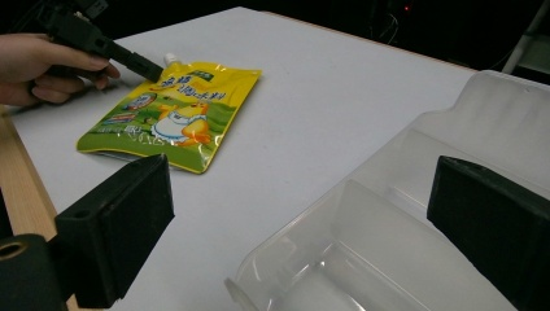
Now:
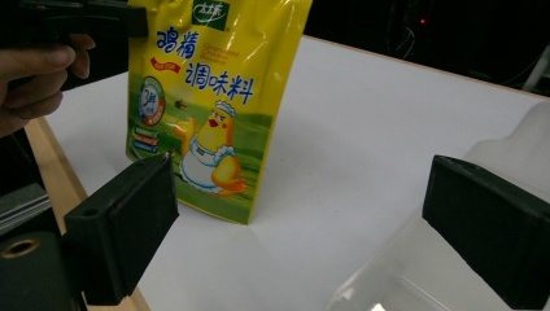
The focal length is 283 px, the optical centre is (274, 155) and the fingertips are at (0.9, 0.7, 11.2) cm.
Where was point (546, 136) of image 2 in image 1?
[485, 106]
